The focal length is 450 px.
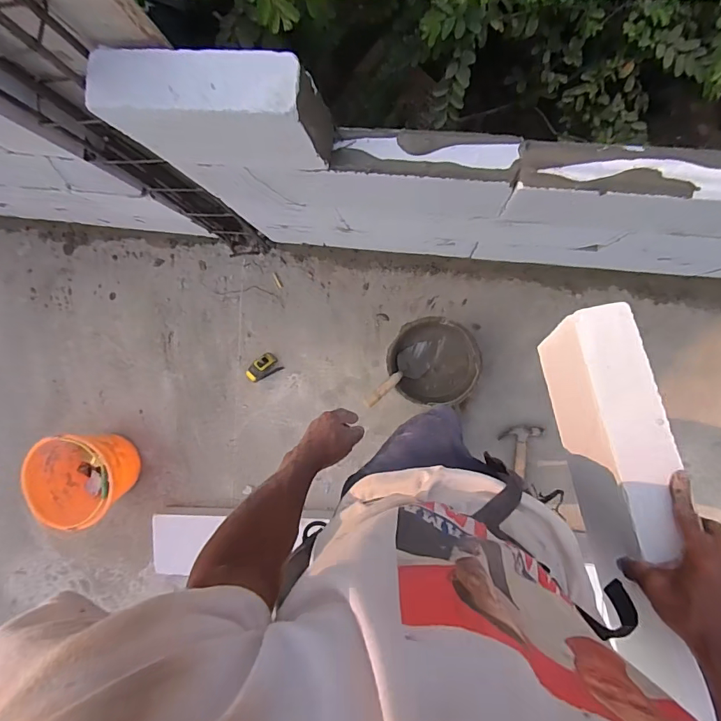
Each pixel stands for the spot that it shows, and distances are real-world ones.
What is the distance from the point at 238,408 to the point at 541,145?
3.560ft

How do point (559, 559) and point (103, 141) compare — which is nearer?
point (559, 559)

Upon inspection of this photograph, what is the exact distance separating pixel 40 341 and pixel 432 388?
1280 millimetres

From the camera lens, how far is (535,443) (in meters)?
1.277

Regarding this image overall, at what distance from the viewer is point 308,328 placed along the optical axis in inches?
54.40

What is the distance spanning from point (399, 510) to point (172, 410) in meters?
1.245

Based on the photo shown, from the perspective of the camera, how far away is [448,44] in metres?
2.348

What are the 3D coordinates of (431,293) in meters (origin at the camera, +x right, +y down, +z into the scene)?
(0.209, -0.200, 1.327)

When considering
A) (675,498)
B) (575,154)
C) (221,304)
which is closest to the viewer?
(675,498)

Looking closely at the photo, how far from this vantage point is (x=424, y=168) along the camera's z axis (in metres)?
0.707

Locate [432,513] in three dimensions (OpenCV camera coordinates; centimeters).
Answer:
(5.8, 12.5, 36.4)

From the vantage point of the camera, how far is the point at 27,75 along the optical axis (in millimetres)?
641

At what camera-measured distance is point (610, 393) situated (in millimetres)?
565

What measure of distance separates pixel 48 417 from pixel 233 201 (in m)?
1.021

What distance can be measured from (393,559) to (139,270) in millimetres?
1417

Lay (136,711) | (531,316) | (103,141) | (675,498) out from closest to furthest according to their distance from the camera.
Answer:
(136,711) < (675,498) < (103,141) < (531,316)

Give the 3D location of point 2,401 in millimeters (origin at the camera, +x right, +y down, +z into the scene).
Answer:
(-1191, 135, 1488)

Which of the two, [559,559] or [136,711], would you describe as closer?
[136,711]

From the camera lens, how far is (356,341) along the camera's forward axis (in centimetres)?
136.7

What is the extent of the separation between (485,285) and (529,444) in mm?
474

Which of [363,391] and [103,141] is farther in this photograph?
[363,391]

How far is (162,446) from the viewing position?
1.438 meters

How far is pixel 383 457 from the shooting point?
598mm
